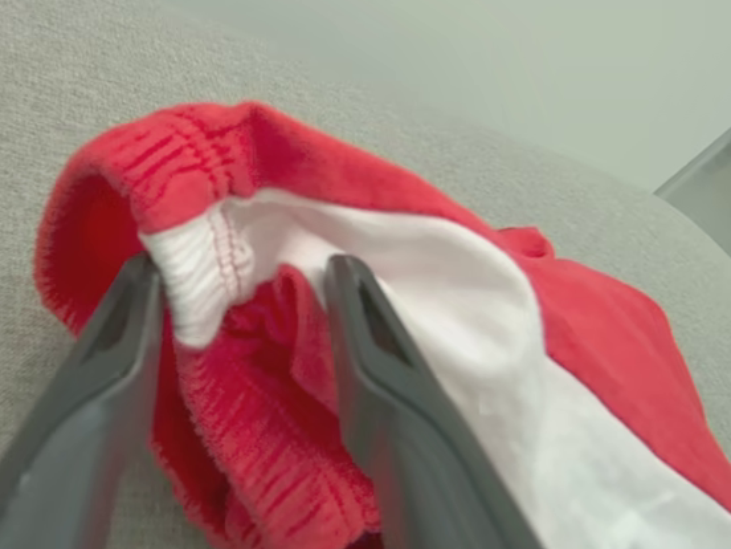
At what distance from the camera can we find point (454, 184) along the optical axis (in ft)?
1.216

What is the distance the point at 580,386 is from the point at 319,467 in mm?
75

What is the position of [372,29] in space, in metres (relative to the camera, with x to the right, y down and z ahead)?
(0.009, -0.281, 0.749)

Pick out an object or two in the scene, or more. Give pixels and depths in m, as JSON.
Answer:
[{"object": "garment", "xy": [571, 341], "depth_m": 0.174}]

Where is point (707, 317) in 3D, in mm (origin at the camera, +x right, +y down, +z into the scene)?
(217, 27, 472)

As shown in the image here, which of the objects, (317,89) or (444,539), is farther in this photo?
(317,89)

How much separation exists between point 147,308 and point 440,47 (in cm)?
77.2

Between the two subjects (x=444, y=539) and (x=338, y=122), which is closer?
(x=444, y=539)

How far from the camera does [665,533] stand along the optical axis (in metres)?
0.166

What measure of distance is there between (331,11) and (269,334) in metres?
0.670

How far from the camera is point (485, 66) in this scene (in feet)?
2.772

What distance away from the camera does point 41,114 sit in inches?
8.02

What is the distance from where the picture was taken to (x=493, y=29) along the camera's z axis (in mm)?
806

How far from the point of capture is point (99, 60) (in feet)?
0.813

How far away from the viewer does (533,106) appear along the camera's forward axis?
3.048ft

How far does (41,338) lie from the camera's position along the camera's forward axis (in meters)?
0.153

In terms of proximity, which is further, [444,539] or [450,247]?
[450,247]

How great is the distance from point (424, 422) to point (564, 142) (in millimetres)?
987
